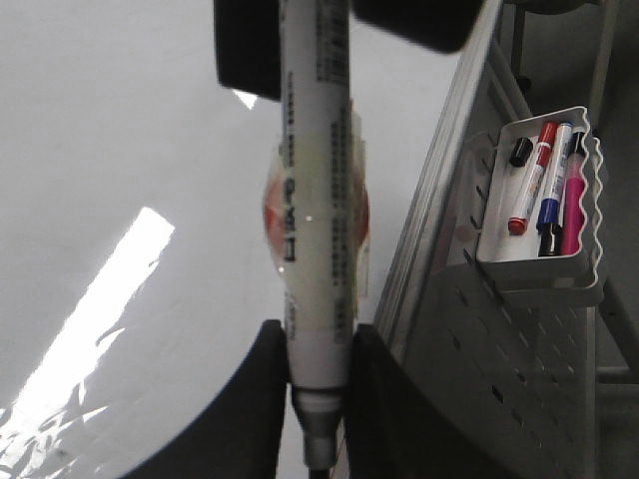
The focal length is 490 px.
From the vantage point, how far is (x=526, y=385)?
463 mm

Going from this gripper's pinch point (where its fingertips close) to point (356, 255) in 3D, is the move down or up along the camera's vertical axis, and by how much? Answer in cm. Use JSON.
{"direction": "up", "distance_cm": 2.5}

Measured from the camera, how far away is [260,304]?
9.25 inches

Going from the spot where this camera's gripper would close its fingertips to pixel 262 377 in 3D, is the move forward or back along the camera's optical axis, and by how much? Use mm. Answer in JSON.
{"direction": "back", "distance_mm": 29}

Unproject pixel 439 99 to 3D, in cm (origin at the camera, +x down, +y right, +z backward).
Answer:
(-8.5, 8.5, -34.9)

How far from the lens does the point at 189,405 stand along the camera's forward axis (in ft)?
0.670

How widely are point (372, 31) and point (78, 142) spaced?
0.234 metres

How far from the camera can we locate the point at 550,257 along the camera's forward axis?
402 mm

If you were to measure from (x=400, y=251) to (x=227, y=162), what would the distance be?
11.3cm

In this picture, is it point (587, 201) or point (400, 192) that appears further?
point (587, 201)

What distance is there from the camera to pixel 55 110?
300 millimetres

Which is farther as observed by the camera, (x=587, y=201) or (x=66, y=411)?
(x=587, y=201)

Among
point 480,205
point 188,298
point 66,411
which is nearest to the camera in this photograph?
point 66,411

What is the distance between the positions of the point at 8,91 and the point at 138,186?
4.59 inches

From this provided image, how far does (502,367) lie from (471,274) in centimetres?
8.6

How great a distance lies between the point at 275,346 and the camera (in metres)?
0.099

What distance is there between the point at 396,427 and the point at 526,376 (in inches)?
17.70

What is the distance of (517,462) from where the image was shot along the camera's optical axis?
412 millimetres

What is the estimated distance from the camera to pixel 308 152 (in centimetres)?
9.6

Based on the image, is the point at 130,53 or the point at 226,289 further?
the point at 130,53

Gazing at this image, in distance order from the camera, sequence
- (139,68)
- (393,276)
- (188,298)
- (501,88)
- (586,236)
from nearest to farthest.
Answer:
(188,298), (393,276), (139,68), (586,236), (501,88)

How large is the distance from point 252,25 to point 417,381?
254 mm

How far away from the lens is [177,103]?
31.5 cm

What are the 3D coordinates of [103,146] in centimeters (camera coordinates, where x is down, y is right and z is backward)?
(-4.2, -12.5, -28.6)

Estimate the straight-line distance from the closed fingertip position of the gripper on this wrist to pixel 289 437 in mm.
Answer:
104

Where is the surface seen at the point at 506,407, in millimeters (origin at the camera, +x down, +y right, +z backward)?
(159, 158, -421)

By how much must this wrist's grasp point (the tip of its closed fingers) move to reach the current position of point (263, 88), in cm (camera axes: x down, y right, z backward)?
(-6.5, -1.3, -0.4)
